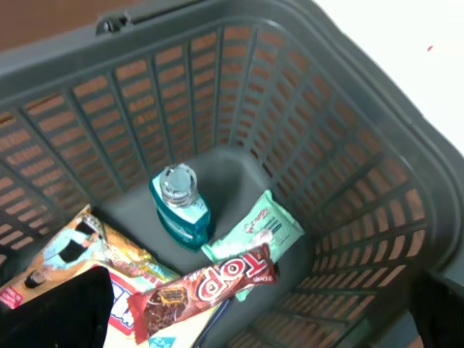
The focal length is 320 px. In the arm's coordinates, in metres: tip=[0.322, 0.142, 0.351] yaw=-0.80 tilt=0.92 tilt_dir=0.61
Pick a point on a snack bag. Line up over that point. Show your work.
Snack bag: pixel (269, 226)
Where the gripper would land: (203, 312)
Offset right in the picture ≈ 0.079 m
Offset up in the picture ≈ 0.107 m
Picture right, in the arm's axes = (cos(yaw), sin(yaw)) = (cos(-0.80), sin(-0.80)) = (0.697, -0.717)
Picture up, in the arm's axes = (-sin(yaw), cos(yaw)) = (0.717, 0.697)
Move = offset right × picture right + offset up × picture up = 0.079 × (0.697, -0.717) + 0.107 × (0.717, 0.697) = (0.132, 0.018) m
New position = tip + move = (0.322, 0.142) + (0.132, 0.018) = (0.454, 0.160) m
Distance to move = √(0.132² + 0.018²) = 0.133 m
Lined up already (within 0.02 m)? 0.133 ≥ 0.02, so no
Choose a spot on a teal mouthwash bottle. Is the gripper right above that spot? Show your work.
Teal mouthwash bottle: pixel (183, 211)
Where the gripper would land: (203, 312)
Offset right in the picture ≈ -0.031 m
Offset up in the picture ≈ 0.086 m
Picture right, in the arm's axes = (cos(yaw), sin(yaw)) = (cos(-0.80), sin(-0.80)) = (0.697, -0.717)
Picture up, in the arm's axes = (-sin(yaw), cos(yaw)) = (0.717, 0.697)
Move = offset right × picture right + offset up × picture up = -0.031 × (0.697, -0.717) + 0.086 × (0.717, 0.697) = (0.040, 0.082) m
New position = tip + move = (0.322, 0.142) + (0.040, 0.082) = (0.362, 0.224) m
Distance to move = √(0.040² + 0.082²) = 0.091 m
Lined up (within 0.02 m)? 0.091 ≥ 0.02, so no
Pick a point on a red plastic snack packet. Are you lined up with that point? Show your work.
Red plastic snack packet: pixel (167, 304)
Where the gripper would land: (203, 312)
Offset right in the picture ≈ -0.039 m
Offset up in the picture ≈ 0.006 m
Picture right, in the arm's axes = (cos(yaw), sin(yaw)) = (cos(-0.80), sin(-0.80)) = (0.697, -0.717)
Picture up, in the arm's axes = (-sin(yaw), cos(yaw)) = (0.717, 0.697)
Move = offset right × picture right + offset up × picture up = -0.039 × (0.697, -0.717) + 0.006 × (0.717, 0.697) = (-0.023, 0.032) m
New position = tip + move = (0.322, 0.142) + (-0.023, 0.032) = (0.299, 0.174) m
Distance to move = √((-0.023)² + 0.032²) = 0.039 m
Lined up (within 0.02 m)? 0.039 ≥ 0.02, so no
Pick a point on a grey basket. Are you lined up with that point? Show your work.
Grey basket: pixel (217, 75)
Where the gripper would land: (203, 312)
Offset right in the picture ≈ -0.012 m (measured parallel to the ground, though from here the point appears right of the landing spot)
Offset up in the picture ≈ 0.237 m
Picture right, in the arm's axes = (cos(yaw), sin(yaw)) = (cos(-0.80), sin(-0.80)) = (0.697, -0.717)
Picture up, in the arm's axes = (-sin(yaw), cos(yaw)) = (0.717, 0.697)
Move = offset right × picture right + offset up × picture up = -0.012 × (0.697, -0.717) + 0.237 × (0.717, 0.697) = (0.162, 0.174) m
New position = tip + move = (0.322, 0.142) + (0.162, 0.174) = (0.484, 0.316) m
Distance to move = √(0.162² + 0.174²) = 0.238 m
Lined up (within 0.02 m)? 0.238 ≥ 0.02, so no
